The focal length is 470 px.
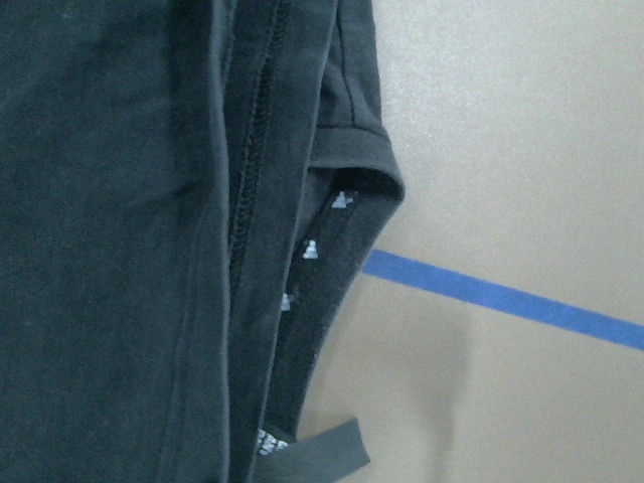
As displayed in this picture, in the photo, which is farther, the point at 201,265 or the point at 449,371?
the point at 449,371

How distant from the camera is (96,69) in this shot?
5.99 inches

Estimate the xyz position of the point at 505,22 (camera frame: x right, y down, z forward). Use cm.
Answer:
(7.6, -9.1, 19.4)

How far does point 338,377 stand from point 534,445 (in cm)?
8.3

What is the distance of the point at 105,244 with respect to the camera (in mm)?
147

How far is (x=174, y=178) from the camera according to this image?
0.15 metres

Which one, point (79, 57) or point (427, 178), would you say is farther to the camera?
point (427, 178)

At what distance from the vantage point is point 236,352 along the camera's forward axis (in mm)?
152

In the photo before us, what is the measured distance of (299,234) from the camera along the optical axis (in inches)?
6.51

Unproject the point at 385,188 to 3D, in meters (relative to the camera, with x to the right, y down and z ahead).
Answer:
(0.023, -0.019, 0.168)

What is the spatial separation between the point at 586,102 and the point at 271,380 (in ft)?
0.57

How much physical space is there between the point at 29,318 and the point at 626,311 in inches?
8.73

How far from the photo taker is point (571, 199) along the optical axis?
19.3cm

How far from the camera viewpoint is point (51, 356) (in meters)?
0.14

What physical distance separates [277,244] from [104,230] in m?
0.06

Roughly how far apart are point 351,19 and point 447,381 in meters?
0.14

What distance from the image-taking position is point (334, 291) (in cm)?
16.5

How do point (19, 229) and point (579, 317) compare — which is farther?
point (579, 317)

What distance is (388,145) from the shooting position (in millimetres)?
166

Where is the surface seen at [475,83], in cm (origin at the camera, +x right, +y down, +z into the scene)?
(6.2, -6.4, 18.9)

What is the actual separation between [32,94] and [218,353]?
0.10 meters
